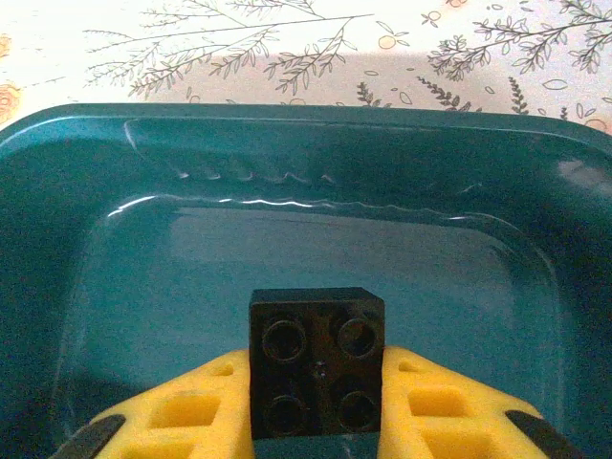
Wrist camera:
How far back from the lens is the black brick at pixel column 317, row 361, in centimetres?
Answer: 8.4 cm
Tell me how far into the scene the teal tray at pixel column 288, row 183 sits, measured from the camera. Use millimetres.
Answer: 161 mm
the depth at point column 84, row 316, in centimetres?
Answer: 18.0 cm
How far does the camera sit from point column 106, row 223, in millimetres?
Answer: 185 mm
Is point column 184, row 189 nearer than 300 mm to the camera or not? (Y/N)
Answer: Y
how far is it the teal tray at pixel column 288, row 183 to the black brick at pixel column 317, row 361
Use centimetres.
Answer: 9.2 cm
